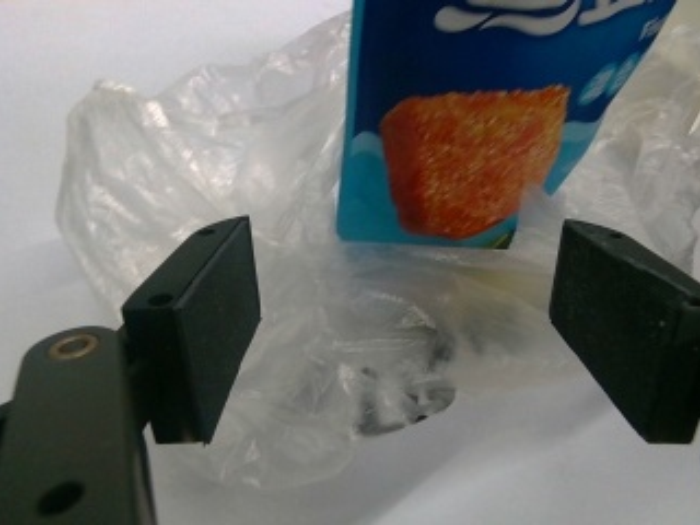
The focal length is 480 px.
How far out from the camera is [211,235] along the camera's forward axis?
0.316 ft

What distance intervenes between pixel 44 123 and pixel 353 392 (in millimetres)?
219

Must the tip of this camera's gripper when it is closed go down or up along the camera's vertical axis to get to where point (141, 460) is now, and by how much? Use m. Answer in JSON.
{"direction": "down", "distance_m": 0.027}

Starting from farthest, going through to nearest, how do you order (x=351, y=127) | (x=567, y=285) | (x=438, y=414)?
(x=438, y=414)
(x=351, y=127)
(x=567, y=285)

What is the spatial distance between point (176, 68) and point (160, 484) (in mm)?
255

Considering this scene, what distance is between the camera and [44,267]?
0.695 ft

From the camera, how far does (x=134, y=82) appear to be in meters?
0.298

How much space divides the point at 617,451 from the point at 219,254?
0.692 feet

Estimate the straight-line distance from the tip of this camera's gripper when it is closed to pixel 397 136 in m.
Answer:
0.069

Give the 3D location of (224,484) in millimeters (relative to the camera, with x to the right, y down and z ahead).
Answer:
(-45, 79, 171)

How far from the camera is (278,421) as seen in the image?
0.184 metres

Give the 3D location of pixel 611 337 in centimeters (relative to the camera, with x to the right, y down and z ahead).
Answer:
(4.9, 1.4, 8.7)

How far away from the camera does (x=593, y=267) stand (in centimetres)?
9.2

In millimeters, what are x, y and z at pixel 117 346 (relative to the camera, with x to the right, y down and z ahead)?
(-34, 12, 71)

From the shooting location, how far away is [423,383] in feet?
0.661

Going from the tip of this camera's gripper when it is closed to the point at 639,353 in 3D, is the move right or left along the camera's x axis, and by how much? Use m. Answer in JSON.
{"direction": "right", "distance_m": 0.040}

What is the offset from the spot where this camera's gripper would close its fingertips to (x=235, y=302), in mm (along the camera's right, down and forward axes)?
(-33, 13, -11)

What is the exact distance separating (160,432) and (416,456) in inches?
5.39

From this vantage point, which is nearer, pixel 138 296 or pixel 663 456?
pixel 138 296

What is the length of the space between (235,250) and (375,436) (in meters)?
0.125

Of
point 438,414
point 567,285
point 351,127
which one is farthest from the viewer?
point 438,414

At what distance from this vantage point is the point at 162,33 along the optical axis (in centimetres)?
33.5

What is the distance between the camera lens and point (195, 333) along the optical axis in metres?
0.077

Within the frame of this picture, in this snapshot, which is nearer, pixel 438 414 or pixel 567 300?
pixel 567 300

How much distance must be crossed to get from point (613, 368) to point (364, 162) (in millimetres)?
114

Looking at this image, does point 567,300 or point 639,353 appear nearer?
point 639,353

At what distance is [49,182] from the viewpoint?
0.239 meters
